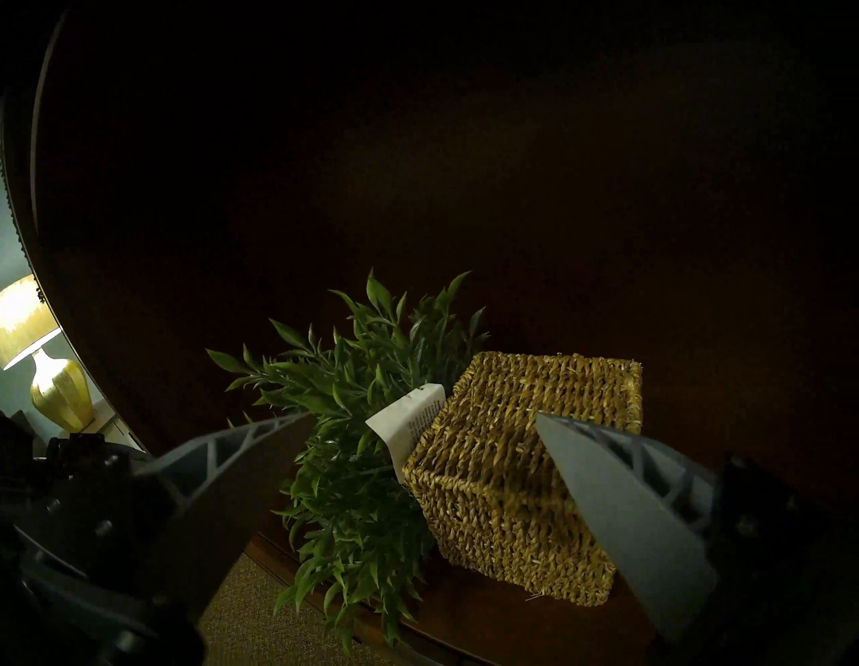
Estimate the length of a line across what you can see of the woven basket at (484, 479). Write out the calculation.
Physical span: about 15.9 cm
Edge pixels: (499, 579), (538, 356)
Span in the image = sqrt((538 - 499)^2 + (579 - 356)^2) = 226 px
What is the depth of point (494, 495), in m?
0.154
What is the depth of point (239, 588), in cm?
96.9
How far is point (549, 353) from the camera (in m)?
0.360
